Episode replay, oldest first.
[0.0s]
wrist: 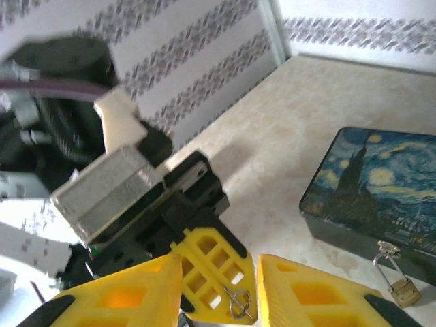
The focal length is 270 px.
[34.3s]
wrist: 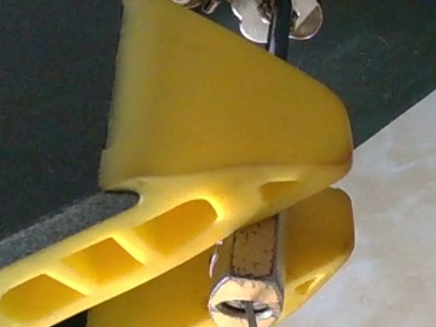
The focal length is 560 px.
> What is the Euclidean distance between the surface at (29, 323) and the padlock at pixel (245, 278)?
Just about 3.3 centimeters.
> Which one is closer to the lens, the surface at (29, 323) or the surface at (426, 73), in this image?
The surface at (29, 323), by the look of it.
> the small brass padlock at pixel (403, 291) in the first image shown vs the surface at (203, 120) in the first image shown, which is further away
The surface at (203, 120) in the first image shown lies farther out.
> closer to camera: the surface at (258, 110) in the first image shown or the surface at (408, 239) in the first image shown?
That's the surface at (408, 239) in the first image shown.
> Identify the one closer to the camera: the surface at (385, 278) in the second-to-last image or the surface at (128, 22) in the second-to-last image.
The surface at (385, 278) in the second-to-last image is closer to the camera.
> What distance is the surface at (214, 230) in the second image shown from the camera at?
Roughly 8.2 centimeters from the viewpoint.
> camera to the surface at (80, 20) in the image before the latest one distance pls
Approximately 57.3 centimeters.
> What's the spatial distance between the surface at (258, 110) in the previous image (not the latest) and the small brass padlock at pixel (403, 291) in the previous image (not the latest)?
~51.9 centimeters
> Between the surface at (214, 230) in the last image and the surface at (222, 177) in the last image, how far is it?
About 1.0 centimeters, straight-line.
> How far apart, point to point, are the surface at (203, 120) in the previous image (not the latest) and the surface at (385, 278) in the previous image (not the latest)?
roughly 63.8 centimeters
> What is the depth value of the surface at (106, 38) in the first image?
I'd say 61.3 centimeters.
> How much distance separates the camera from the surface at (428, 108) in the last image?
It's roughly 15.9 centimeters from the lens.
